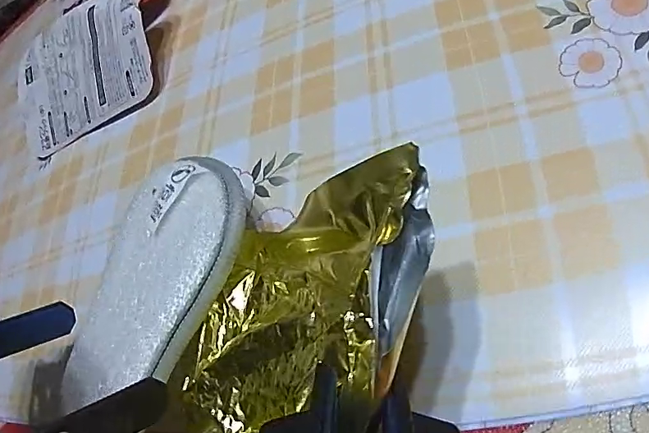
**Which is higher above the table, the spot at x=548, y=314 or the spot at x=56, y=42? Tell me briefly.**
The spot at x=56, y=42 is higher.

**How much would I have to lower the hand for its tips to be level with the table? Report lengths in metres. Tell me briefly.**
The drop is 0.045m.

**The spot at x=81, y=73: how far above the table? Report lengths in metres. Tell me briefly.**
Its height is 0.028m.

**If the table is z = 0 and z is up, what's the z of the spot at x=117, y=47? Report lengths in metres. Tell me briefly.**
It's 0.032m up.

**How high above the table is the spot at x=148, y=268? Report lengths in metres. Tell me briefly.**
Its height is 0.030m.

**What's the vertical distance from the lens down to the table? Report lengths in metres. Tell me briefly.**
It's 0.165m up.

